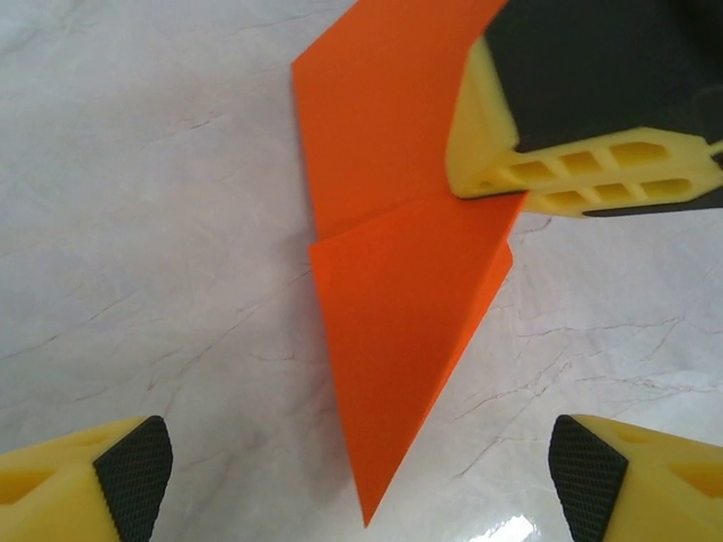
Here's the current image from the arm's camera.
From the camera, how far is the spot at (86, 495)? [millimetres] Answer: 67 mm
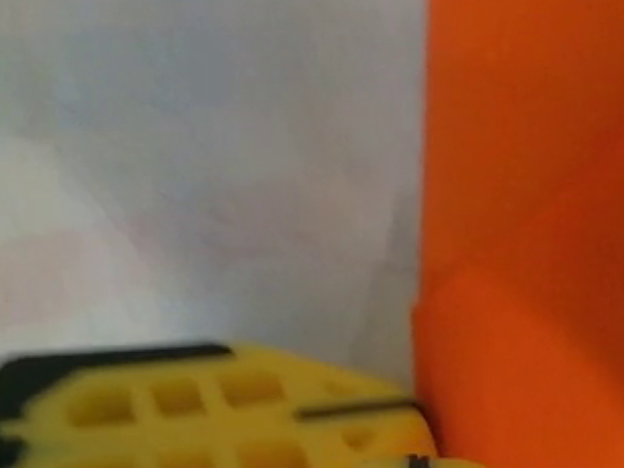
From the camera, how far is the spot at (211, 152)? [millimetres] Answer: 180 mm
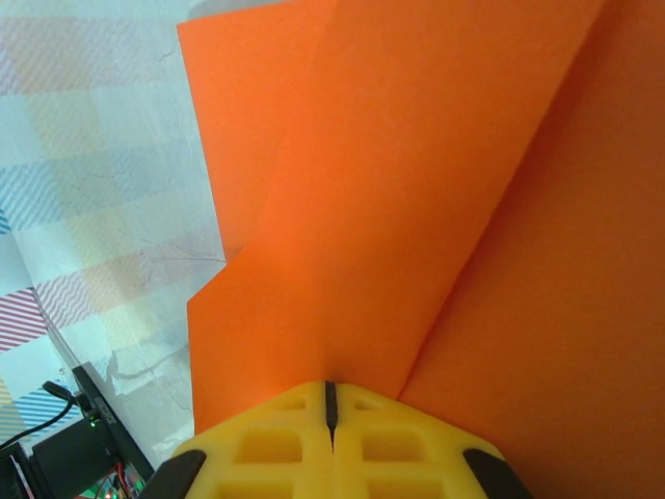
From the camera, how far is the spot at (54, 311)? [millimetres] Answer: 463 mm
